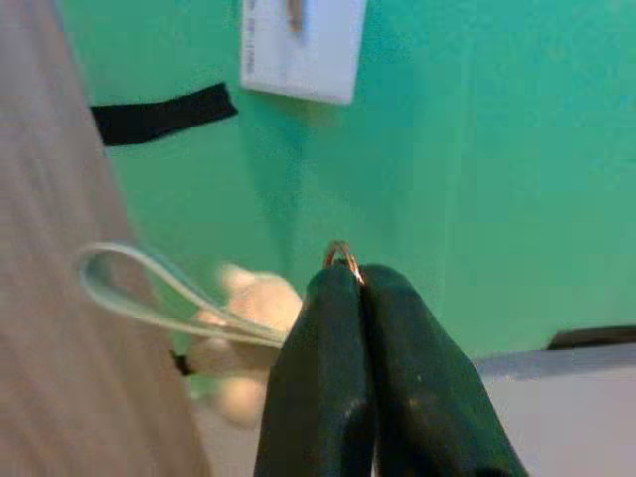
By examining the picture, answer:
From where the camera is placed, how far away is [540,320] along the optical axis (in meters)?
0.27

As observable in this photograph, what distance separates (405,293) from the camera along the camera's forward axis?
76mm

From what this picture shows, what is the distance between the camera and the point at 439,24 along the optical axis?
168 millimetres

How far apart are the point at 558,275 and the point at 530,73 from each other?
0.417 ft

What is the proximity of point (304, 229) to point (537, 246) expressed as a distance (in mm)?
135

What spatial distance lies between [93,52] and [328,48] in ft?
0.31

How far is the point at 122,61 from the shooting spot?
163 mm

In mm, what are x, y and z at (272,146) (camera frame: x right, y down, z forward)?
(-22, -42, 186)

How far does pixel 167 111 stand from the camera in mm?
175

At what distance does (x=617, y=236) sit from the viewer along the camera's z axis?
23.5 cm

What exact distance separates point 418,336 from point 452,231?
0.17m

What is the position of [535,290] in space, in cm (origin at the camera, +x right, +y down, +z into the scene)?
(13.2, 3.3, 25.1)

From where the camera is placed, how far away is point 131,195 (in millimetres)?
191

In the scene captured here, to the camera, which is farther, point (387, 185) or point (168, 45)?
point (387, 185)

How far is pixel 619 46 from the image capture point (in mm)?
182

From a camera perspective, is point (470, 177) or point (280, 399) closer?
point (280, 399)

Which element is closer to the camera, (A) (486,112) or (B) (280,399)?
(B) (280,399)

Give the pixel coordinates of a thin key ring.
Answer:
(341, 252)
